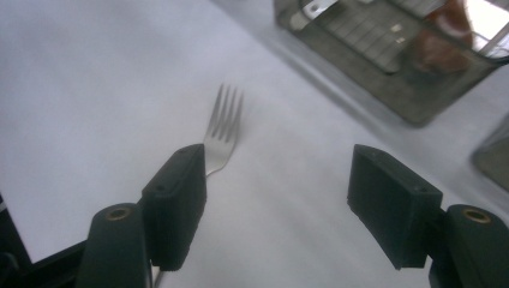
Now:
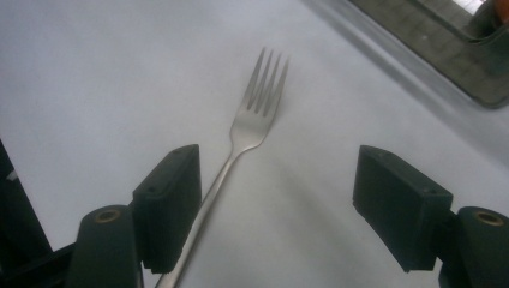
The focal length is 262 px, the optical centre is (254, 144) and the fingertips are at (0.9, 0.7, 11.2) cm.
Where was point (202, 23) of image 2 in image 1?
[172, 63]
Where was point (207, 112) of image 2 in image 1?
[177, 140]
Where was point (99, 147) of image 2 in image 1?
[81, 175]
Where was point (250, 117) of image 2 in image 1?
[214, 143]
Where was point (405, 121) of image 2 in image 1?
[347, 140]
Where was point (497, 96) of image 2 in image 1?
[421, 116]
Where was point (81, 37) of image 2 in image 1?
[66, 78]
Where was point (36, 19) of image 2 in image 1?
[27, 63]
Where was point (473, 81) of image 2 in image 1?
[400, 104]
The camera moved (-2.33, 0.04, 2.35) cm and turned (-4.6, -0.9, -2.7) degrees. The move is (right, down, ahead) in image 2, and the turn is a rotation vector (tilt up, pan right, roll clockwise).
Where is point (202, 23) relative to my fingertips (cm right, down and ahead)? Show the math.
In image 1: (172, 63)
Lens distortion: small
Without the rotation = (172, 63) rotated by (4.6, 0.9, 2.7) degrees = (179, 36)
Shift in x = 179 - 202 = -23 px
Pixels from centre = 179 - 254 = -75 px
Depth = (focal length · move right - pixels from centre · move ahead) / shift = (262 · (-2.33) - (-75) · 2.35) / (-23) = (-610.46 - (-176.25)) / (-23) = -434.21 / (-23) = 18.9 cm
Right of the camera = (x - centre x) · depth / focal length = (202 - 254) · 18.9 / 262 = -3.8 cm
Down from the camera = (y - centre y) · depth / focal length = (23 - 144) · 18.9 / 262 = -8.7 cm
From the fingertips = (right, down, depth) - fingertips = (-3.8, -8.7, 18.9) - (0.9, 0.7, 11.2) = (-4.7, -9.4, 7.7) cm
Between the fingers? no
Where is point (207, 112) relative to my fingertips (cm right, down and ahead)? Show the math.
In image 1: (177, 140)
Lens distortion: small
Without the rotation = (177, 140) rotated by (4.6, 0.9, 2.7) degrees = (182, 115)
Shift in x = 182 - 207 = -25 px
Pixels from centre = 182 - 254 = -72 px
Depth = (focal length · move right - pixels from centre · move ahead) / shift = (262 · (-2.33) - (-72) · 2.35) / (-25) = (-610.46 - (-169.2)) / (-25) = -441.26 / (-25) = 17.7 cm
Right of the camera = (x - centre x) · depth / focal length = (207 - 254) · 17.7 / 262 = -3.2 cm
Down from the camera = (y - centre y) · depth / focal length = (112 - 144) · 17.7 / 262 = -2.2 cm
From the fingertips = (right, down, depth) - fingertips = (-3.2, -2.2, 17.7) - (0.9, 0.7, 11.2) = (-4.1, -2.9, 6.5) cm
Between the fingers? no
